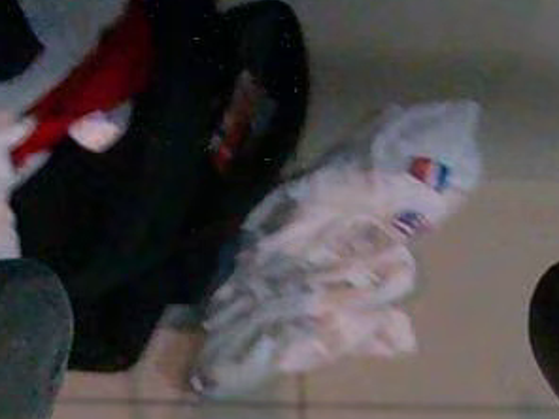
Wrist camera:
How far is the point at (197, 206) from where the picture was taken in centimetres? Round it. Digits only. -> 66
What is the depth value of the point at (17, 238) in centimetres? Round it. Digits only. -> 54
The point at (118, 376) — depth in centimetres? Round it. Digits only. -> 69
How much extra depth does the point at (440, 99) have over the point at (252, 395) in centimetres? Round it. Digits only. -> 19
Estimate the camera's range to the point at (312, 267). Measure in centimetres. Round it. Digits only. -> 70
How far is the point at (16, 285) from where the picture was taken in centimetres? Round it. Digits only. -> 8
